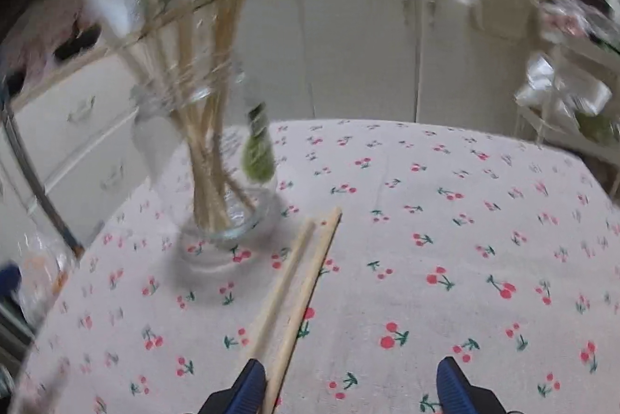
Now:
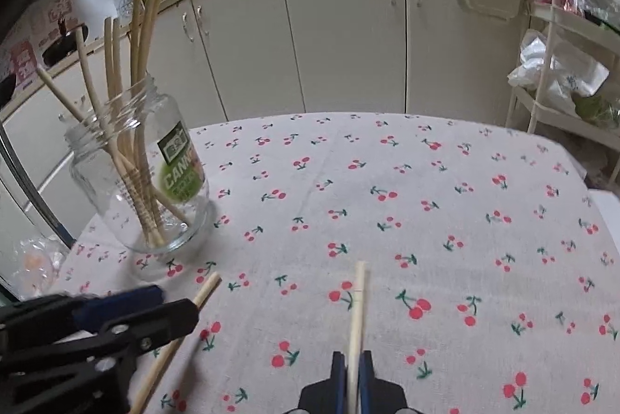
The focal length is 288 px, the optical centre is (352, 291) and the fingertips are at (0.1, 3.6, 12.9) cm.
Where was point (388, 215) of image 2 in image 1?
[460, 213]
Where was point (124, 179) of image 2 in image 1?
[192, 150]
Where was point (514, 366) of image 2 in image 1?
[585, 337]
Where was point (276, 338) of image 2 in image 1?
[381, 319]
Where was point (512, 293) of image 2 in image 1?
[571, 279]
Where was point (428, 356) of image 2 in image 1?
[522, 330]
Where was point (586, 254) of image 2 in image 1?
[616, 250]
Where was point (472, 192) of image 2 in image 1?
[522, 196]
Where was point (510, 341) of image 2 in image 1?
[577, 316]
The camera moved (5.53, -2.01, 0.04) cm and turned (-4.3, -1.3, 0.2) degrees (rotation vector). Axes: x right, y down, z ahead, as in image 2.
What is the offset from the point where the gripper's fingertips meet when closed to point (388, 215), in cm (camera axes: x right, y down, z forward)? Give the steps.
In image 1: (460, 213)
Lens distortion: too large to triangulate
Depth ≈ 17.6 cm
Right of the camera ≈ 2.3 cm
Down from the camera ≈ -4.8 cm
From the fingertips = (right, down, depth) - fingertips = (2.3, -4.8, 17.6) - (0.1, 3.6, 12.9) = (2.2, -8.4, 4.7) cm
Between the fingers? no
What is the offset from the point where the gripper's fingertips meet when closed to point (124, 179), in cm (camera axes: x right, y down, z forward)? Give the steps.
In image 1: (192, 150)
Lens distortion: too large to triangulate
Depth ≈ 11.6 cm
Right of the camera ≈ -13.0 cm
Down from the camera ≈ -6.4 cm
From the fingertips = (right, down, depth) - fingertips = (-13.0, -6.4, 11.6) - (0.1, 3.6, 12.9) = (-13.1, -10.0, -1.3) cm
Between the fingers? no
